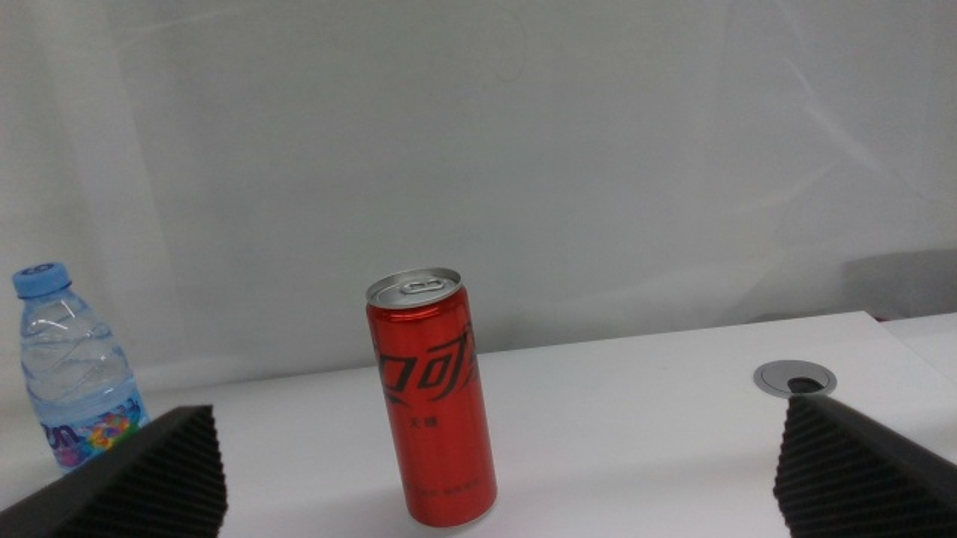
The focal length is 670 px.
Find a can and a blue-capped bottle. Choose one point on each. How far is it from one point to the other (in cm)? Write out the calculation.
Can: at (434, 395), depth ≈ 35.9 cm
Blue-capped bottle: at (72, 374), depth ≈ 45.2 cm
Gap in the image plane ≈ 24.6 cm
Depth gap = 45.2 - 35.9 = 9.3 cm
Distance = sqrt(gap in the image plane^2 + depth gap^2) = sqrt(24.6^2 + 9.3^2) = 26.3 cm
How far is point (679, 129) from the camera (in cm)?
57.5
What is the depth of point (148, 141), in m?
0.550
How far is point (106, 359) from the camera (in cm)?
47.1
